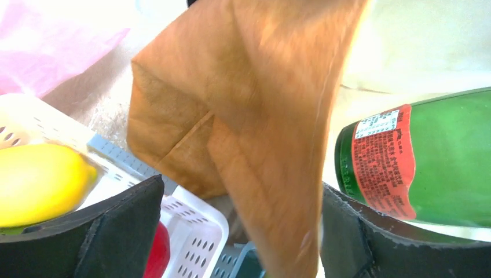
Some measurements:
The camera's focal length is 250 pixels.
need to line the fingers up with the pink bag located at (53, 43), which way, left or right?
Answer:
Left.
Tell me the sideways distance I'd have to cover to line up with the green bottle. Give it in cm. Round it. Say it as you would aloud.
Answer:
Nine centimetres to the right.
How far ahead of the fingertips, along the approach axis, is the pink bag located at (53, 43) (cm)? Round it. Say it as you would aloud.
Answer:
Nine centimetres.
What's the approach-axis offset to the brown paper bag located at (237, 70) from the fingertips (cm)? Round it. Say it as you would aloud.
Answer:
Four centimetres.
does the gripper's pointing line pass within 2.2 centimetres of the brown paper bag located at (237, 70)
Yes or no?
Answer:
No.
